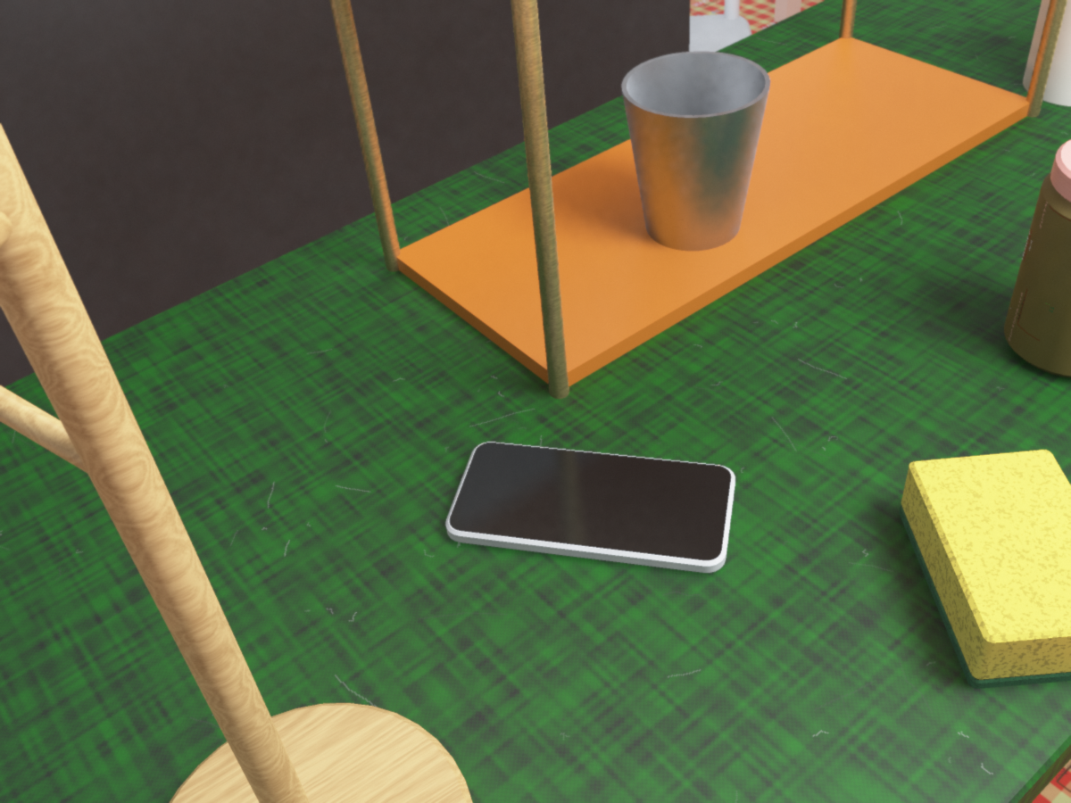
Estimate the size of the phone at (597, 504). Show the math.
Actual size ≈ 14.0 cm
Edge pixels: (459, 487), (729, 521)
Size in the image = √((729 - 459)² + (521 - 487)²) = 272 px
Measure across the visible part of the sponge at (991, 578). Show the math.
Actual size ≈ 10.9 cm
Edge pixels: (981, 456), (1001, 686)
Size in the image = √((1001 - 981)² + (686 - 456)²) = 231 px
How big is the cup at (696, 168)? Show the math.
Actual size ≈ 12.7 cm
Edge pixels: (696, 52), (696, 250)
Size in the image = 250 - 52 = 198 px
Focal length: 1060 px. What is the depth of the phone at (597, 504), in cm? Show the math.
Distance = focal length · actual size / size in the image = 1060 · 14.0 / 272 = 54.6 cm
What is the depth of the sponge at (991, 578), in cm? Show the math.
Distance = focal length · actual size / size in the image = 1060 · 10.9 / 231 = 50.0 cm
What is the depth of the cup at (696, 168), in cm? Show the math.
Distance = focal length · actual size / size in the image = 1060 · 12.7 / 198 = 68.0 cm
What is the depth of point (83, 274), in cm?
103.7
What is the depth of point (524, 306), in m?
0.67
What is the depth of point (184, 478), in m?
0.59
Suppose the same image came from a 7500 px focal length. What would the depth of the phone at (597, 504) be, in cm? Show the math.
Distance = focal length · actual size / size in the image = 7500 · 14.0 / 272 = 386.0 cm
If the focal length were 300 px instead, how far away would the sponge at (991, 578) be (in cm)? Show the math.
Distance = focal length · actual size / size in the image = 300 · 10.9 / 231 = 14.2 cm
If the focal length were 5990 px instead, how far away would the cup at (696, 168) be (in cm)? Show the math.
Distance = focal length · actual size / size in the image = 5990 · 12.7 / 198 = 384.2 cm
